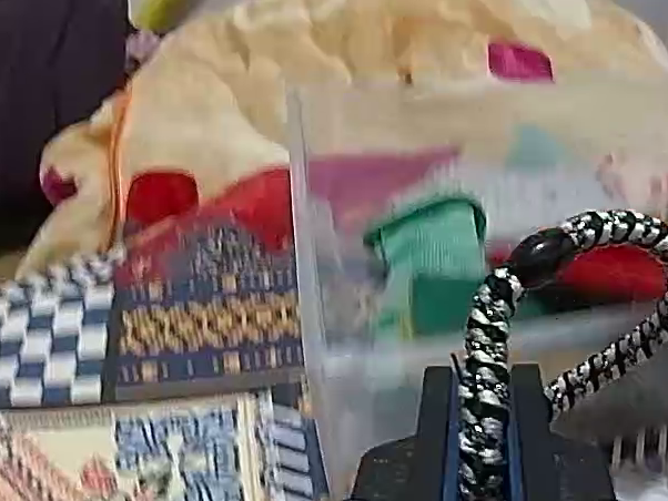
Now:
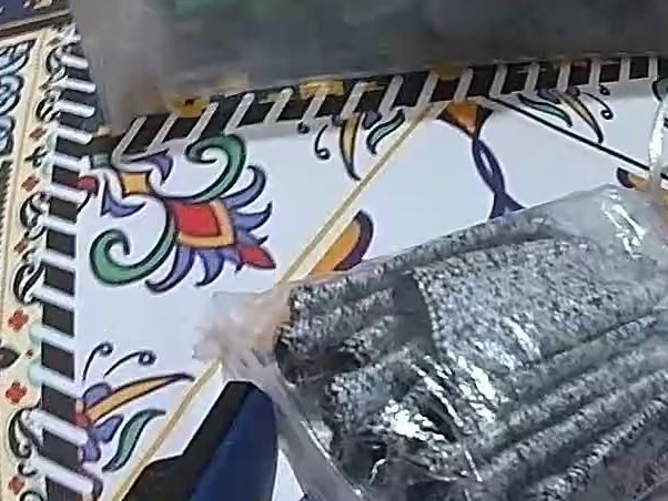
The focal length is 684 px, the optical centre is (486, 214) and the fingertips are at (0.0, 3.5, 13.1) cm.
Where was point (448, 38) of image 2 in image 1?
[580, 415]
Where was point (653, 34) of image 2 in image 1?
out of view
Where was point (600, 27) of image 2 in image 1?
out of view
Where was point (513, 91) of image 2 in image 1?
[628, 460]
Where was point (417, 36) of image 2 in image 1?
[558, 415]
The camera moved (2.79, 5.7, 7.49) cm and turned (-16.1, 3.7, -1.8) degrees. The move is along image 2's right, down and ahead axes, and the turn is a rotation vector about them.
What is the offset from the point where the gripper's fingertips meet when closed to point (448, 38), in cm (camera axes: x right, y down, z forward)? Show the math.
Same point in image 1: (580, 415)
Lens distortion: too large to triangulate
Depth by eye ~ 17.7 cm
Right of the camera = (x - centre x) * depth / focal length = (448 - 486) * 17.7 / 684 = -1.0 cm
Down from the camera = (y - centre y) * depth / focal length = (38 - 214) * 17.7 / 684 = -4.6 cm
Offset = (right, down, depth) - fingertips = (-1.0, -4.6, 17.7) - (0.0, 3.5, 13.1) = (-1.0, -8.1, 4.6) cm
Would the fingertips close on that exact spot? no
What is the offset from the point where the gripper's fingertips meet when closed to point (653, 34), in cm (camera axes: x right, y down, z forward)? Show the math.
Same point in image 1: out of view, so can't triangulate
Depth by eye ~ 19.8 cm
Right of the camera ~ 5.1 cm
Down from the camera ~ -5.4 cm
Offset = (right, down, depth) - fingertips = (5.1, -5.4, 19.8) - (0.0, 3.5, 13.1) = (5.1, -8.9, 6.7) cm
Would the fingertips close on that exact spot? no
